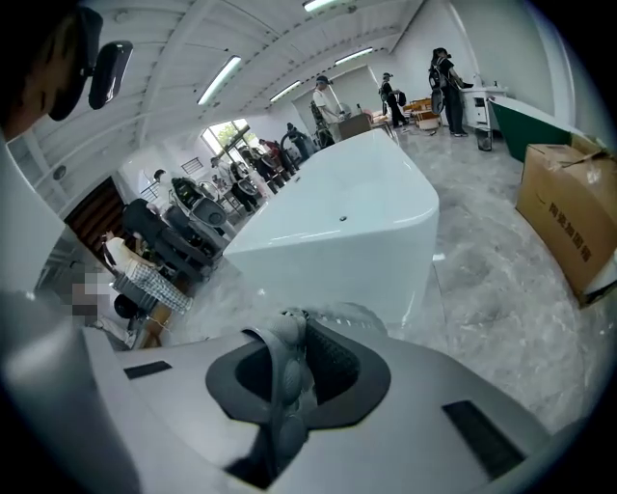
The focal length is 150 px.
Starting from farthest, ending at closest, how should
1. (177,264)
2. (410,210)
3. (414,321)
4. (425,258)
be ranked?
(177,264) → (414,321) → (425,258) → (410,210)

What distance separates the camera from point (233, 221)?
11.371 ft

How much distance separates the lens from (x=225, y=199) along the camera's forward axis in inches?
125.18

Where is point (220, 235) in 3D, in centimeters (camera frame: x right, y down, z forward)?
(-166.1, -25.0, 258.6)

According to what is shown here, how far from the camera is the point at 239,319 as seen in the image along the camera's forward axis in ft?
3.511

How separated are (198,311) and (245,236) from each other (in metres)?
1.627

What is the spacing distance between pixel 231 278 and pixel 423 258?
1780 millimetres

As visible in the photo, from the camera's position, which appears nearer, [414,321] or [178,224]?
[414,321]

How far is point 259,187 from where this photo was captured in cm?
76.2

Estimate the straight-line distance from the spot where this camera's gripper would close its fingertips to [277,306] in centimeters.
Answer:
97.0

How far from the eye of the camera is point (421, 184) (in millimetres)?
272

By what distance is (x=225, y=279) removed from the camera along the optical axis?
5.530ft

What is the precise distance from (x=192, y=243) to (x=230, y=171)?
175.8cm

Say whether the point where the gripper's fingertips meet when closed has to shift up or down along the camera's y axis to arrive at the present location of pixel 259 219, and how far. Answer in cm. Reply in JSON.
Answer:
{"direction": "up", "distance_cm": 20.1}

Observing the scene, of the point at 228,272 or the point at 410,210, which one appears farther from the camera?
the point at 228,272

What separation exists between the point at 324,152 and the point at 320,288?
1379 millimetres

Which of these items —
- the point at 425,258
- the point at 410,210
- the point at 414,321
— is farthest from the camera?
the point at 414,321

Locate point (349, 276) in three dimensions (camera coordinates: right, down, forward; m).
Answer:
(0.121, 0.077, 0.398)

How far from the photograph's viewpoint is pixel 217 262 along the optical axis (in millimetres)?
2243

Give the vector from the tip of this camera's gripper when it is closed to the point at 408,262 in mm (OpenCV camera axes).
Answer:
(240, -21, 189)

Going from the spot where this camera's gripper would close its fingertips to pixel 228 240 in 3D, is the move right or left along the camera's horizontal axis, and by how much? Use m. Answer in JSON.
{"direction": "left", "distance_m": 1.542}

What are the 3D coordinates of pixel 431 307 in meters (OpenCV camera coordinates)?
(0.568, 0.266, 0.521)

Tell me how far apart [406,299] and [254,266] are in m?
0.567

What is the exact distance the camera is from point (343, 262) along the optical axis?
359mm

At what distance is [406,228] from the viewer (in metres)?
0.230

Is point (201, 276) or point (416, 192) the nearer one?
point (416, 192)

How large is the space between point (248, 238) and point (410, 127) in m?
4.899
